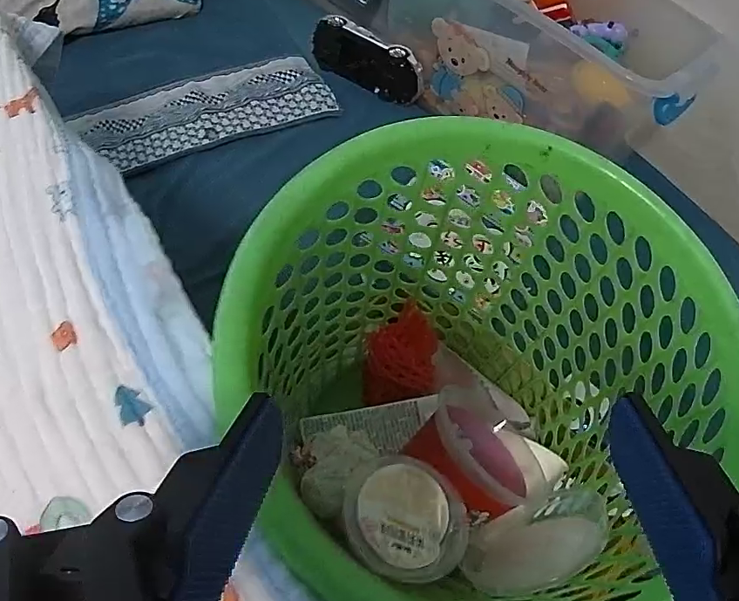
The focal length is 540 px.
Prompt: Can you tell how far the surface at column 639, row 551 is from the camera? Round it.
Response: 0.23 metres from the camera.

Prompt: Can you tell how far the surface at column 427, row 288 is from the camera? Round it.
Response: 0.38 metres from the camera.

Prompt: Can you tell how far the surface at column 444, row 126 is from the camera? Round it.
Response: 0.27 metres from the camera.

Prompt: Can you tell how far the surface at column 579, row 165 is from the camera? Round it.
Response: 0.28 metres from the camera.

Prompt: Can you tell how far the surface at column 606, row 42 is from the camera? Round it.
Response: 0.65 metres from the camera.

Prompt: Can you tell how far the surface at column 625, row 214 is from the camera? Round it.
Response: 0.29 metres from the camera.

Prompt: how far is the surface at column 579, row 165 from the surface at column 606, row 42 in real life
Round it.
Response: Looks like 0.51 metres.

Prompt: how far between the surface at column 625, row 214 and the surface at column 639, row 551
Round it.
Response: Close to 0.19 metres.

